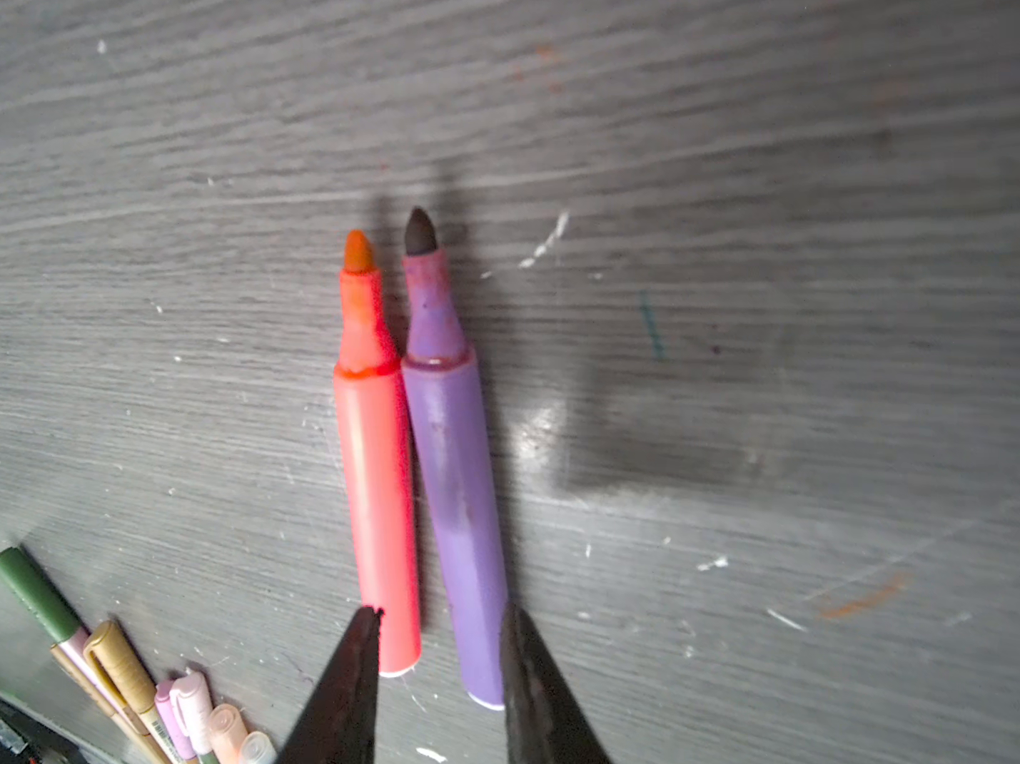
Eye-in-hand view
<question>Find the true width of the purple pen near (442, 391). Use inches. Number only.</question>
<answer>0.6</answer>
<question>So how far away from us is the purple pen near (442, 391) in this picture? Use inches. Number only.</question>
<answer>3.6</answer>
